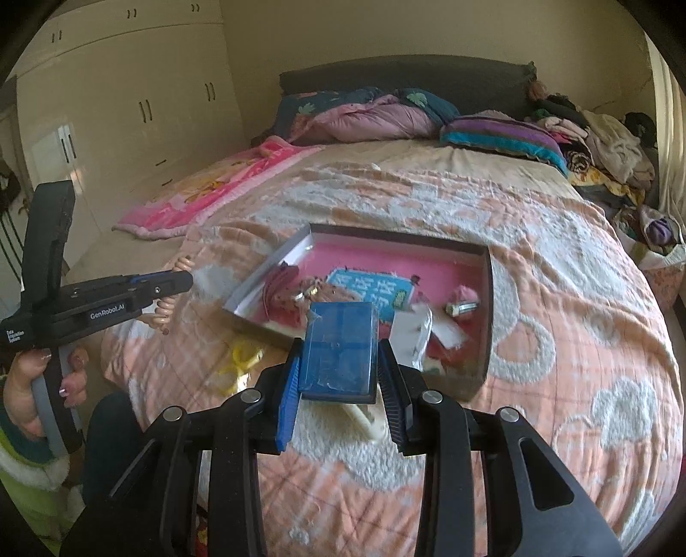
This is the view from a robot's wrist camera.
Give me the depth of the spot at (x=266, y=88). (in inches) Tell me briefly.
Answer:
About 83.0 inches from the camera.
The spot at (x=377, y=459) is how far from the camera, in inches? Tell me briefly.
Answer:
Somewhere near 7.6 inches.
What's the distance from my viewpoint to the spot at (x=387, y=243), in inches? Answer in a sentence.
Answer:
It's 16.2 inches away.
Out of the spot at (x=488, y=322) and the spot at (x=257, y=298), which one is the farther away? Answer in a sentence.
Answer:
That's the spot at (x=257, y=298).
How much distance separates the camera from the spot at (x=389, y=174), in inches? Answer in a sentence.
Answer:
The camera is 26.9 inches from the spot at (x=389, y=174).
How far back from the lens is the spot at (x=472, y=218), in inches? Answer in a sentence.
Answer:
The camera is 19.1 inches from the spot at (x=472, y=218).
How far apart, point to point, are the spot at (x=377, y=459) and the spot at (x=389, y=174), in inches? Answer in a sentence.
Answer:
I get 26.6 inches.
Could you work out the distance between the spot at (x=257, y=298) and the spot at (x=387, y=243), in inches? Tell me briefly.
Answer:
Approximately 8.5 inches.
